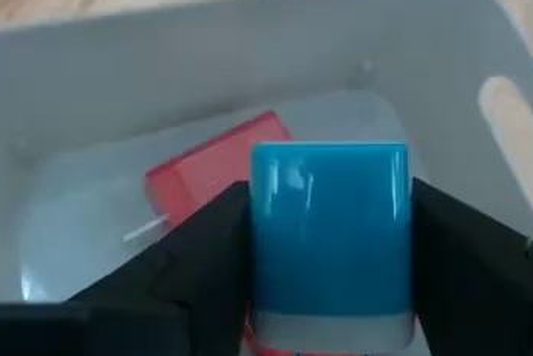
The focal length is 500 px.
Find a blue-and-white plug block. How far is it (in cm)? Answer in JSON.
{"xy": [332, 236], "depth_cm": 8.4}
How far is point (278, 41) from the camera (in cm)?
18.2
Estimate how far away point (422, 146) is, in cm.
23.0
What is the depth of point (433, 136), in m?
0.222
